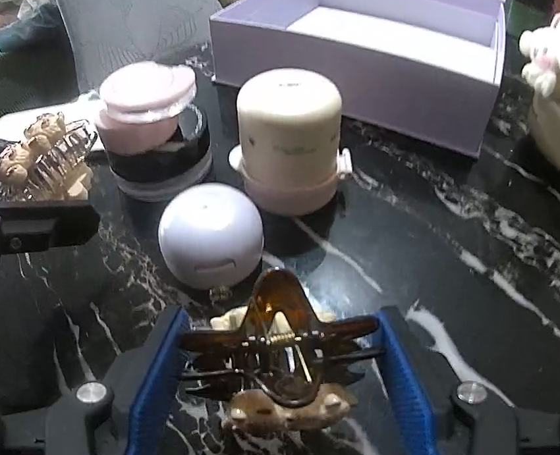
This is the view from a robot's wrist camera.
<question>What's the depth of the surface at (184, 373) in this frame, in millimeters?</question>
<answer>Estimated at 114 mm.</answer>
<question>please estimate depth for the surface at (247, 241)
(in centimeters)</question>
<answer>Somewhere near 18.2 cm.</answer>
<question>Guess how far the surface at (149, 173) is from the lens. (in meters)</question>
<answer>0.221 m, roughly.</answer>
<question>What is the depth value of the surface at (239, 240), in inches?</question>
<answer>7.1 in.</answer>
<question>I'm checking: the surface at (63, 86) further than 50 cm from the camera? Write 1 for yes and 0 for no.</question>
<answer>1</answer>
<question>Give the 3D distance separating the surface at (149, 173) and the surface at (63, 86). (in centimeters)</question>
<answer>Best guess: 89.6 cm.</answer>
